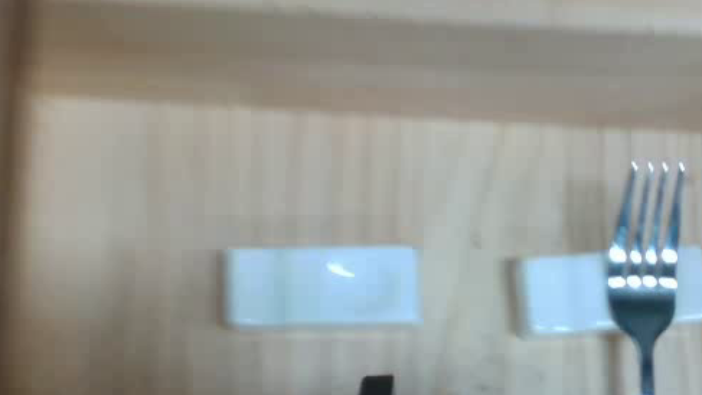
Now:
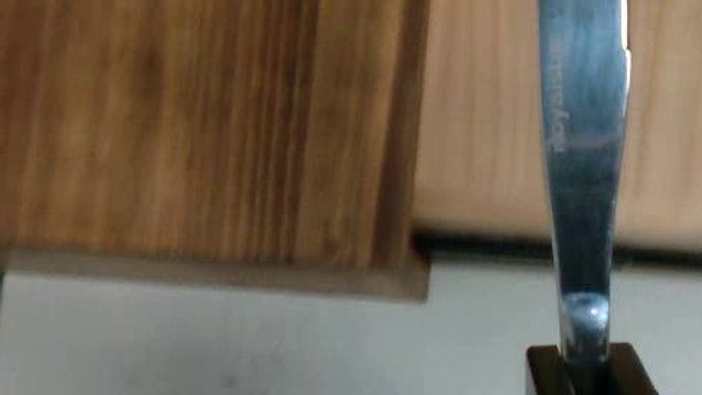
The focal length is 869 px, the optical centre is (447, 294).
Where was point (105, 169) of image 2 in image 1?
out of view
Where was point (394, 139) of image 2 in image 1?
out of view
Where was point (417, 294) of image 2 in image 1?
out of view
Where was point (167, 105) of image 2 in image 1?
out of view
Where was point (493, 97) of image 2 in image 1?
out of view
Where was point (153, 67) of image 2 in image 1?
out of view
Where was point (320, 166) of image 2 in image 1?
out of view
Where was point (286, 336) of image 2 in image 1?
out of view
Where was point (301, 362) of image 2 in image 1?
out of view
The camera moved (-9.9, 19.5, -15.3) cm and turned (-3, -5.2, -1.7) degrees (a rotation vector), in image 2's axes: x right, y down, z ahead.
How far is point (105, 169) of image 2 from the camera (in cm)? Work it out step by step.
Same point in image 1: out of view, so can't triangulate
Depth by eye ~ 39.1 cm
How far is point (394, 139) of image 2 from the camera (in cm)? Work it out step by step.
Same point in image 1: out of view, so can't triangulate
Depth by eye ~ 39.0 cm
